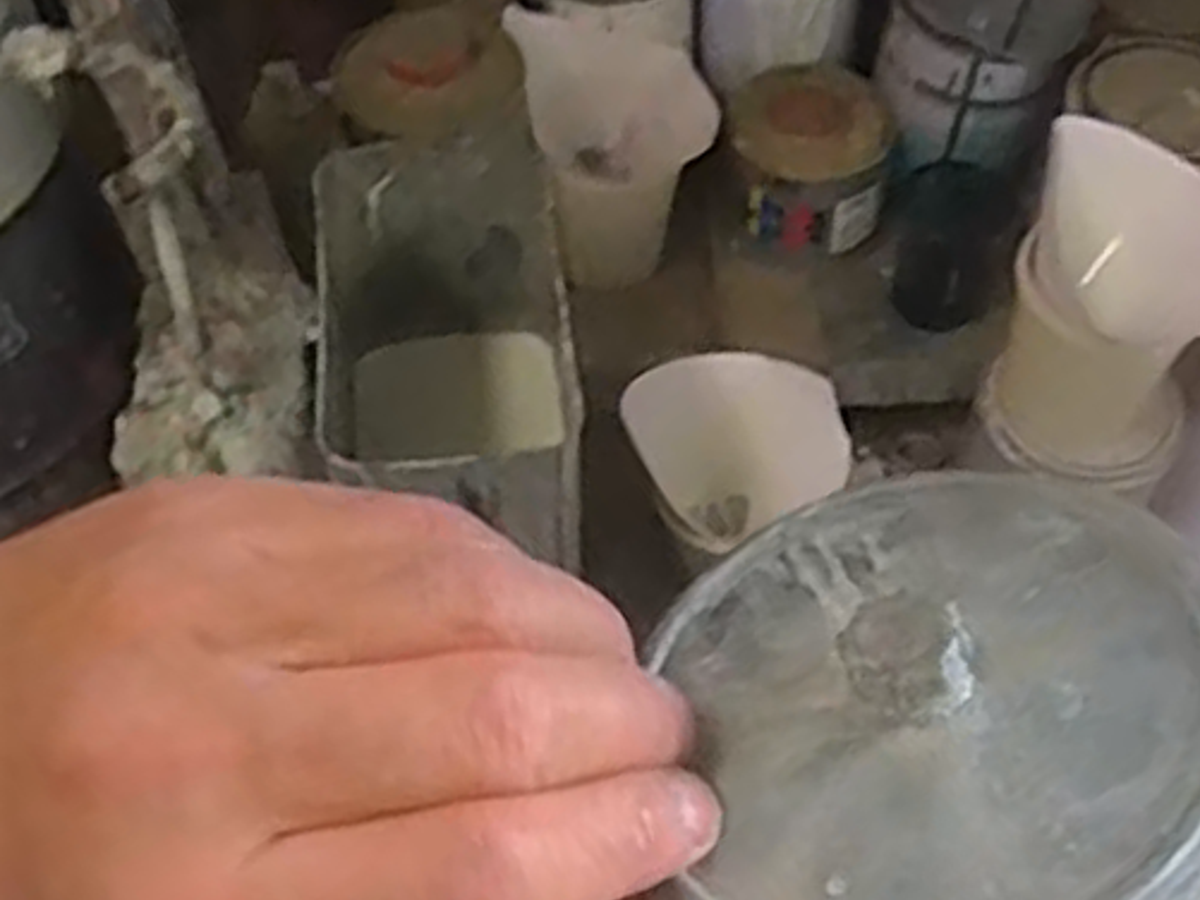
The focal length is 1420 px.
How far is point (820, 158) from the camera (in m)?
0.829
